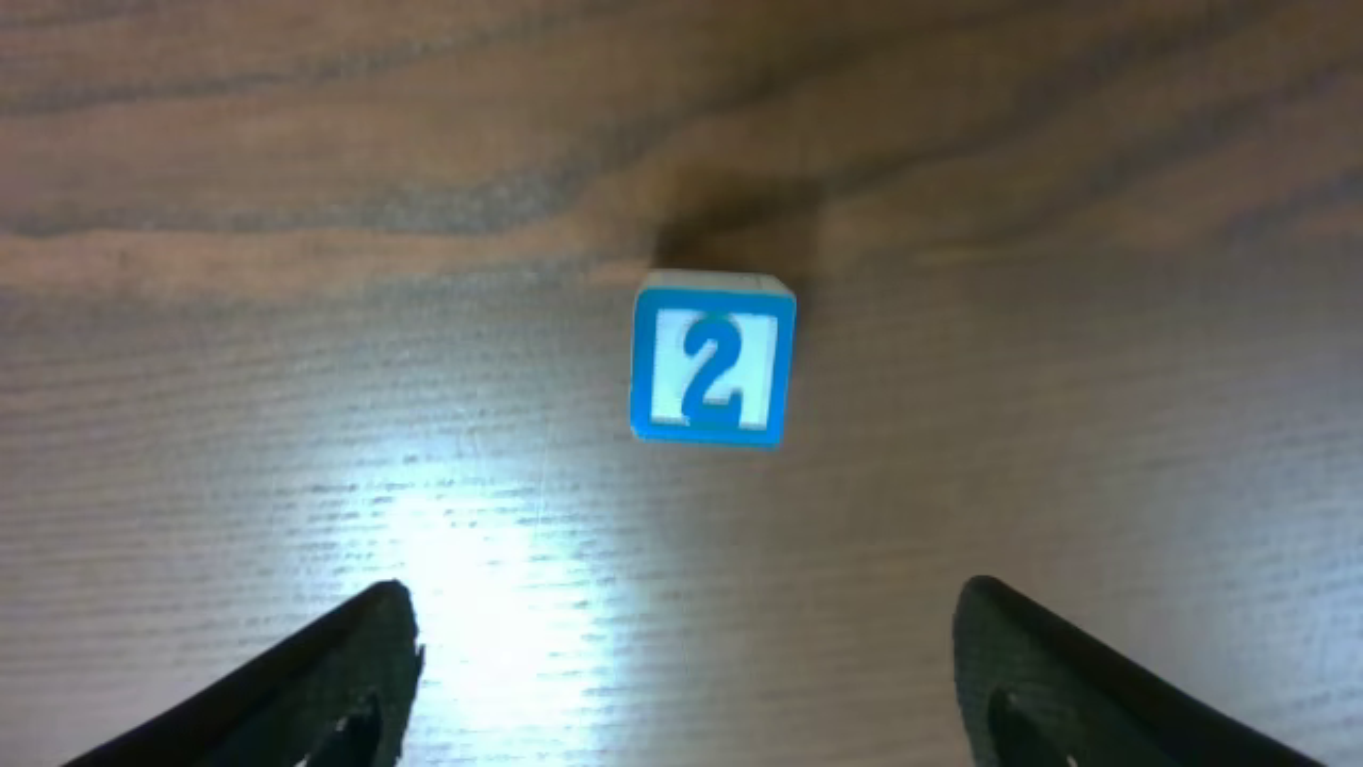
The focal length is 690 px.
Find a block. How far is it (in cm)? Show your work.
Position in the image: (712, 316)
Edges: (634, 353), (789, 362)
Span in pixels = √((789 - 634)² + (362 - 353)²) = 155 px
Physical span ≈ 2.9 cm
Distance from the camera = focal length · physical span / span in pixels = 690 · 2.9 / 155 = 12.9 cm
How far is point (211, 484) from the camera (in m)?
0.17
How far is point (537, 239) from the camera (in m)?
0.15
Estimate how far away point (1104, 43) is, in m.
0.14
